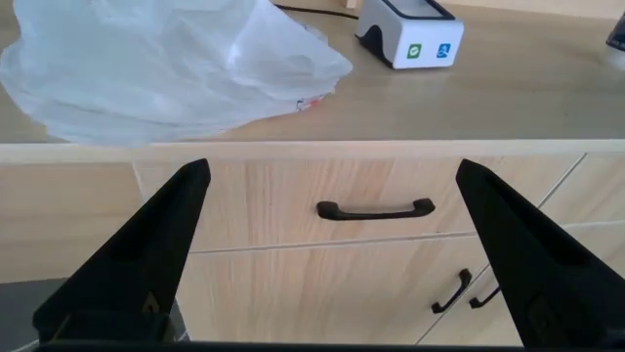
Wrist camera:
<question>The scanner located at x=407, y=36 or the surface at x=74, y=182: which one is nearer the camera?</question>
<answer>The surface at x=74, y=182.</answer>
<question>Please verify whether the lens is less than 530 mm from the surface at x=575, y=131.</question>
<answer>Yes.</answer>
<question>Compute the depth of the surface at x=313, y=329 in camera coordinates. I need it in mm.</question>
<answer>517 mm.</answer>
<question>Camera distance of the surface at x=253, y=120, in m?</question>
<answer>0.267 m.</answer>
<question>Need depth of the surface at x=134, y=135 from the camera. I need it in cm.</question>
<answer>21.9 cm.</answer>
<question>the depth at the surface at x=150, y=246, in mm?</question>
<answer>84 mm.</answer>
